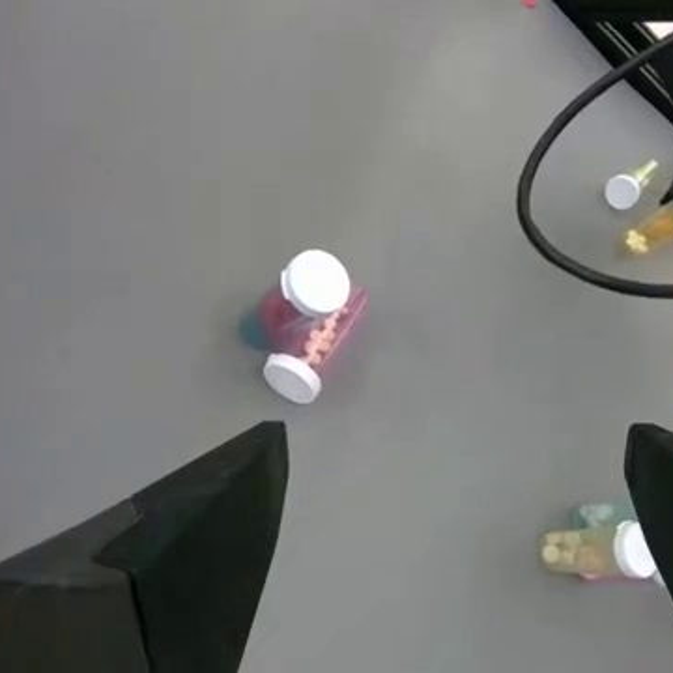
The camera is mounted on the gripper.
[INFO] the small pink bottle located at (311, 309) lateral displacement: Left 4.7 centimetres.
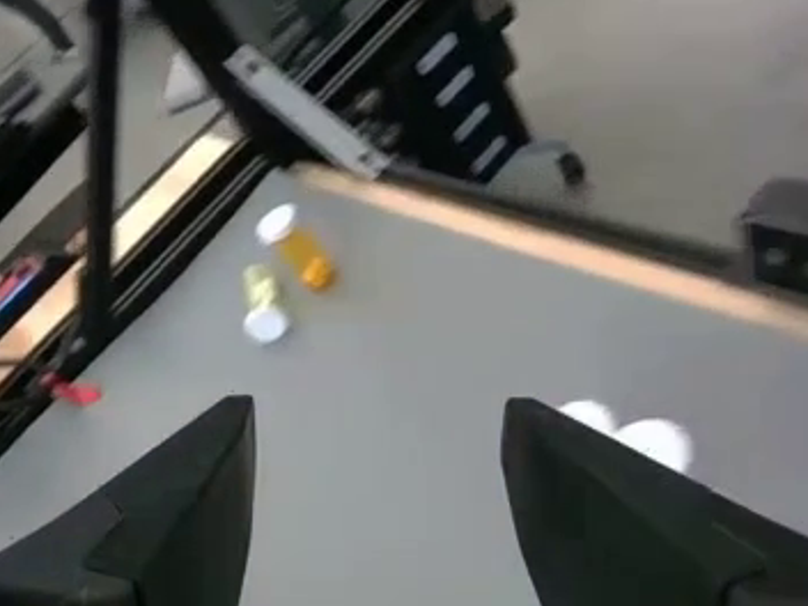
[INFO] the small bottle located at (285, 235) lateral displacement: Left 3.0 centimetres.
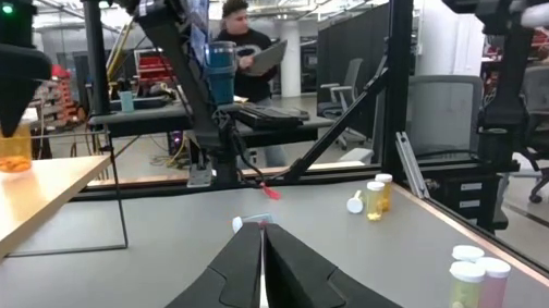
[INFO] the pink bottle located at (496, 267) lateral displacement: Right 24.2 centimetres.
